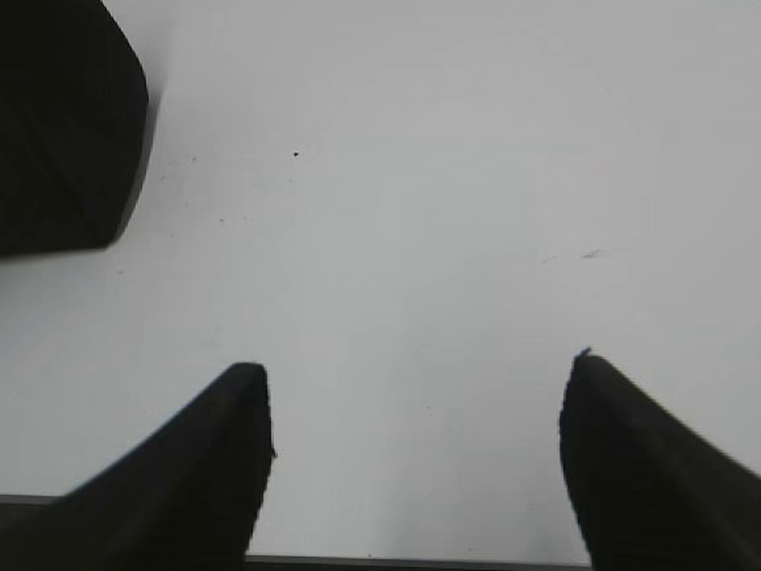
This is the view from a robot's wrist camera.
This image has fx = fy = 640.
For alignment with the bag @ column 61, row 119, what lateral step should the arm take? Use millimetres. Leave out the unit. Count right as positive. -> -198
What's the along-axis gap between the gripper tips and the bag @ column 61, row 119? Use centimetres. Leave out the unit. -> 28.1
